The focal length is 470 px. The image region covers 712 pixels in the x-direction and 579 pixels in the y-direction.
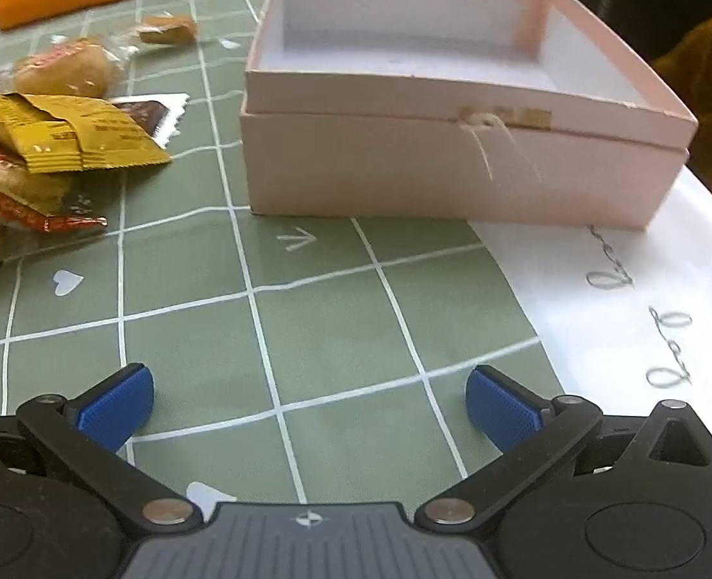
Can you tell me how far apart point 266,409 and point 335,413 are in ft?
0.073

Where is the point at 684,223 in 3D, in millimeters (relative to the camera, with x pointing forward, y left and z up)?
(219, -186, 32)

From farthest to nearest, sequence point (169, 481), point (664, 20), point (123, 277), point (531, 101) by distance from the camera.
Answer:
point (664, 20) → point (123, 277) → point (531, 101) → point (169, 481)

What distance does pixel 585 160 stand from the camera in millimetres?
170

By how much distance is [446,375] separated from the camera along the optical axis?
16.0 centimetres

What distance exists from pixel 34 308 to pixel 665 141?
0.269 metres

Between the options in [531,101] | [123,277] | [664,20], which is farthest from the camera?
[664,20]

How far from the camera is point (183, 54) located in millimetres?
290

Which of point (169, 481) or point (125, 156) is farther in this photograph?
point (125, 156)

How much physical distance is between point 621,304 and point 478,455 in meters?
0.097

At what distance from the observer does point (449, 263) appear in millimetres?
190

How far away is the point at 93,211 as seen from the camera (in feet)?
0.635

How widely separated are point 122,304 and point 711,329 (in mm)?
258

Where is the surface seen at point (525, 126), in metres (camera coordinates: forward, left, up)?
(0.159, -0.063, 0.058)

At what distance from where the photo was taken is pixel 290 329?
0.166 m

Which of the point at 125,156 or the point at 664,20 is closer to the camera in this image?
the point at 125,156

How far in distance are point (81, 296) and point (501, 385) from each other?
15.5 centimetres

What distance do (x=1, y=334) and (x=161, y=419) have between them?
82 mm

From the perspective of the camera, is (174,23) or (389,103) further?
(174,23)

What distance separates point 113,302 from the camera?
0.166m

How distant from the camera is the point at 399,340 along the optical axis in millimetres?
168

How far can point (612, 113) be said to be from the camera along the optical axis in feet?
0.507

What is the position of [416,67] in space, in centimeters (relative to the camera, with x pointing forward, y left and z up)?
(28.7, -4.2, 14.4)
